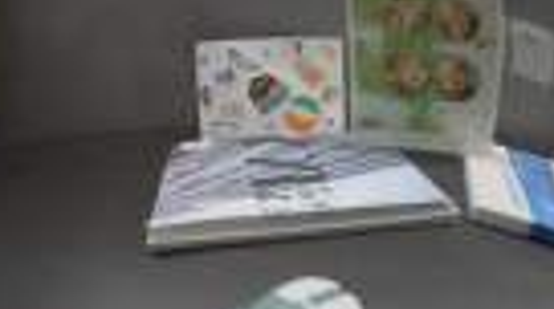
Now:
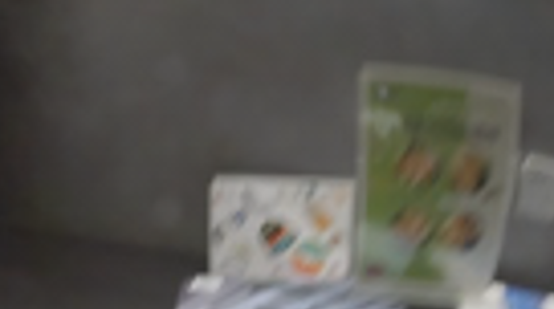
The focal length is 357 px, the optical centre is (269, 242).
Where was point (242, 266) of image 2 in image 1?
[234, 124]
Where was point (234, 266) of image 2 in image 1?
[225, 125]
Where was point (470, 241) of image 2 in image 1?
[468, 89]
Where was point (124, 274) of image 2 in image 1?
[110, 154]
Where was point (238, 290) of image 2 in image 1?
[230, 146]
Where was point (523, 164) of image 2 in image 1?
[513, 24]
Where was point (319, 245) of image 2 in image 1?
[312, 99]
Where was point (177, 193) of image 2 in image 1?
[161, 69]
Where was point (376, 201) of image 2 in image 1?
[368, 46]
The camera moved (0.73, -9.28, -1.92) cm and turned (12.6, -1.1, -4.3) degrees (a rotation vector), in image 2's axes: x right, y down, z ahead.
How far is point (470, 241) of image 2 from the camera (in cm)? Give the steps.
In image 1: (468, 89)
Lens distortion: too large to triangulate
Estimated depth: about 43.5 cm
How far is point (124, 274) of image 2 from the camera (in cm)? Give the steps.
In image 1: (110, 154)
Lens distortion: too large to triangulate
Estimated depth: about 54.7 cm
